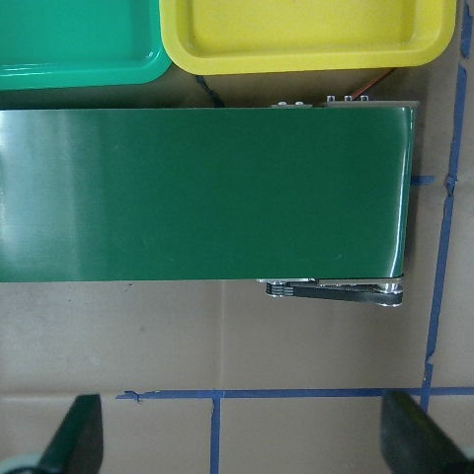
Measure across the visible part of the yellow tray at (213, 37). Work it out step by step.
True size ≈ 25.6 cm
Edge pixels: (163, 37), (450, 37)
Apparent size = 450 − 163 = 287 px
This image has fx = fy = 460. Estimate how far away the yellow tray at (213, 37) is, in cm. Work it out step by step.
Depth = focal length × true size ÷ apparent size = 460 × 25.6 ÷ 287 = 41.0 cm
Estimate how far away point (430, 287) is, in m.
0.490
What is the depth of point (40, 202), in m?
0.390
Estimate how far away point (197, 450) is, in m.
0.528
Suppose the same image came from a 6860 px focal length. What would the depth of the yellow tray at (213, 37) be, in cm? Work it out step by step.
Depth = focal length × true size ÷ apparent size = 6860 × 25.6 ÷ 287 = 611.9 cm
